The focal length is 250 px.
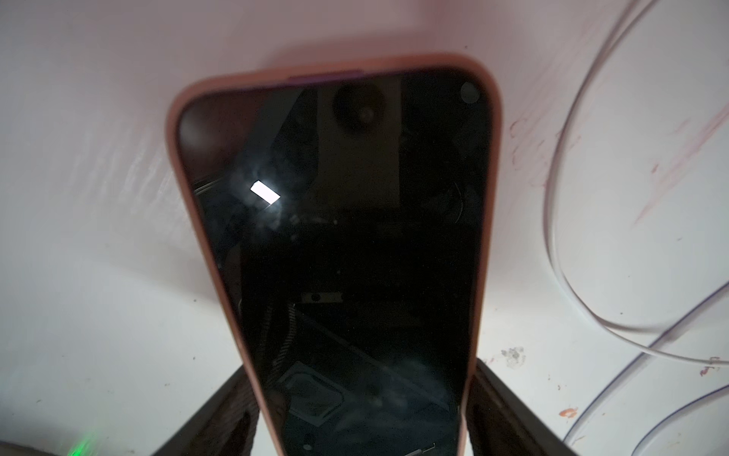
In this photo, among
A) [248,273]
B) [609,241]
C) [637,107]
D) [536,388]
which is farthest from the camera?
[536,388]

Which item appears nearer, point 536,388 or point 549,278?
point 549,278

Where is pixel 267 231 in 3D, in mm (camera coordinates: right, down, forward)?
(-24, 1, 66)

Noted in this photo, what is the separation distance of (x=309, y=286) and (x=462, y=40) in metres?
0.085

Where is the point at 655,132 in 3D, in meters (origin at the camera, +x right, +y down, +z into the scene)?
(0.115, -0.034, 0.099)

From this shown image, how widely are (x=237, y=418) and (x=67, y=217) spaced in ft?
0.279

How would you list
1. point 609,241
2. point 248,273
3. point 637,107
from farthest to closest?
1. point 609,241
2. point 637,107
3. point 248,273

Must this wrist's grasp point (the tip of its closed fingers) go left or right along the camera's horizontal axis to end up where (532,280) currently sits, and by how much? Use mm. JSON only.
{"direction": "right", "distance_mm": 80}

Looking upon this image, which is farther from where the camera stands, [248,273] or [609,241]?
[609,241]

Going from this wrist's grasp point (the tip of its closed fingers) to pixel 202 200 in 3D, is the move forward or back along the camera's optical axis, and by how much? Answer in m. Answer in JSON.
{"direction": "back", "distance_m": 0.033}

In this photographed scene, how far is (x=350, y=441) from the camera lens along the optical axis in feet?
0.320

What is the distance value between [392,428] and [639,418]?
0.675 feet

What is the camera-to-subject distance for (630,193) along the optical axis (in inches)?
4.27

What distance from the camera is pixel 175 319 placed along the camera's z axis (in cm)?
10.6

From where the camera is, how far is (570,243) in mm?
115

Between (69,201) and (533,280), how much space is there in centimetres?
18.4

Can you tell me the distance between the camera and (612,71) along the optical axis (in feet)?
0.293

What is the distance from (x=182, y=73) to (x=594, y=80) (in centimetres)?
13.6

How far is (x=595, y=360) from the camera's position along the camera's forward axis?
147 mm

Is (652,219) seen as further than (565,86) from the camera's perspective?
Yes

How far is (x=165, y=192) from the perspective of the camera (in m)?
0.087

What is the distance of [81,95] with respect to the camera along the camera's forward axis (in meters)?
0.075

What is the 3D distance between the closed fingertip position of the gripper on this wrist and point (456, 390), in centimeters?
3.3

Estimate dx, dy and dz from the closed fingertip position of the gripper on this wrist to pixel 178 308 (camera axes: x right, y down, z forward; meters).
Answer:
(-0.075, -0.019, 0.009)

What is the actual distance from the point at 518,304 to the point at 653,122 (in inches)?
3.37

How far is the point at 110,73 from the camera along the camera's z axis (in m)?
0.074

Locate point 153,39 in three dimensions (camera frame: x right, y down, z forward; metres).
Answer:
(-0.059, -0.049, 0.072)
